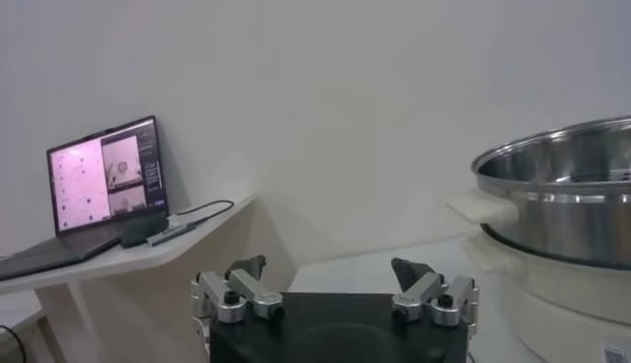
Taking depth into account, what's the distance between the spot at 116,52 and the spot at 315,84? Approximately 21.8 in.
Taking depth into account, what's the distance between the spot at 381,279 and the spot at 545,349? Approximately 12.5 in.
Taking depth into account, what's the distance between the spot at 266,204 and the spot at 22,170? Approximately 32.3 in.
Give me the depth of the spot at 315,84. Approximately 29.2 in.
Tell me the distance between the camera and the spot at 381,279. Approximately 25.2 in.
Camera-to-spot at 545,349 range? Approximately 13.6 in.
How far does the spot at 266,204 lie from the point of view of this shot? Approximately 32.0 in.
